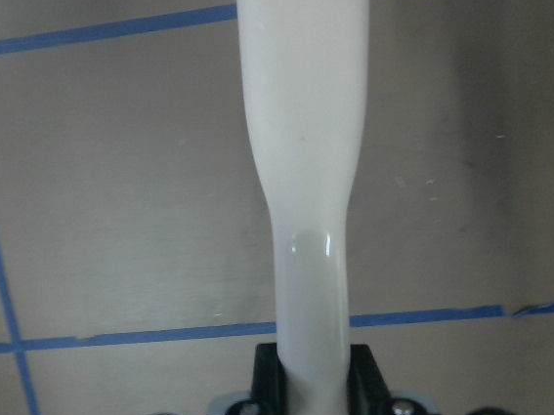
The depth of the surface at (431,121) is 32 centimetres.
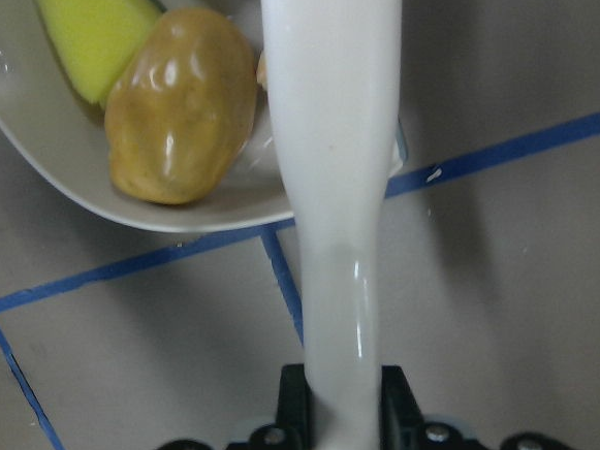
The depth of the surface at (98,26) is 23 centimetres.
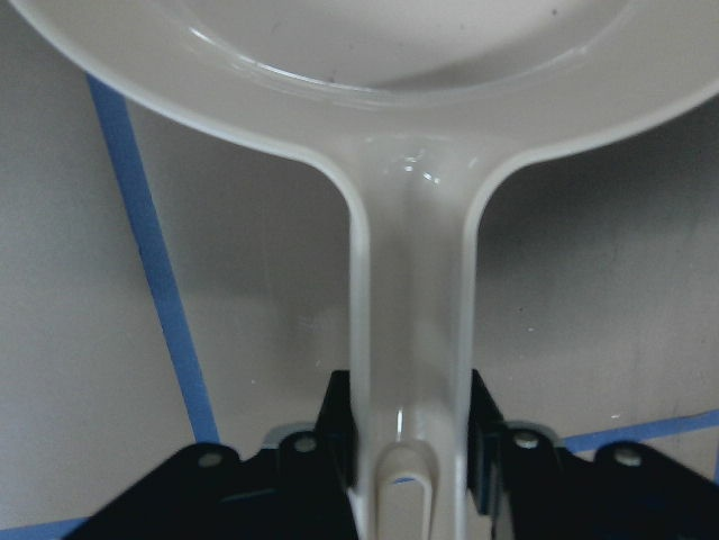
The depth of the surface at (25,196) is 18 centimetres.
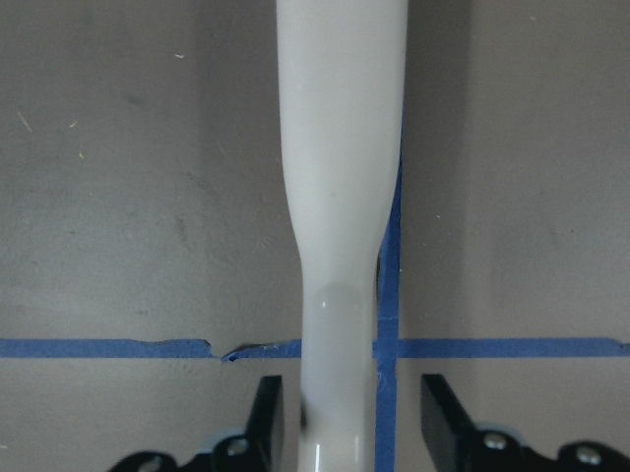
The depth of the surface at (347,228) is 15 centimetres.
